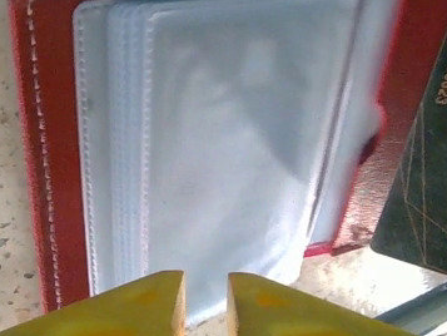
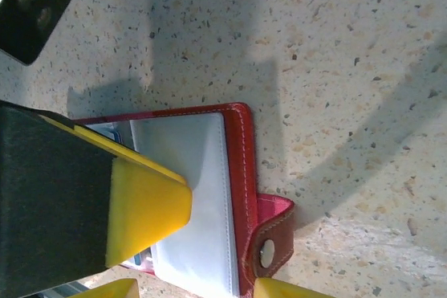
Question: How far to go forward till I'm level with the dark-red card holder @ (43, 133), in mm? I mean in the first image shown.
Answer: 17 mm.

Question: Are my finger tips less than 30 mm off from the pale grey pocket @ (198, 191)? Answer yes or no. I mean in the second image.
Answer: No.

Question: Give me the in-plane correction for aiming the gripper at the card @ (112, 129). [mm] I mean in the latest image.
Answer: Left by 50 mm / up by 14 mm.

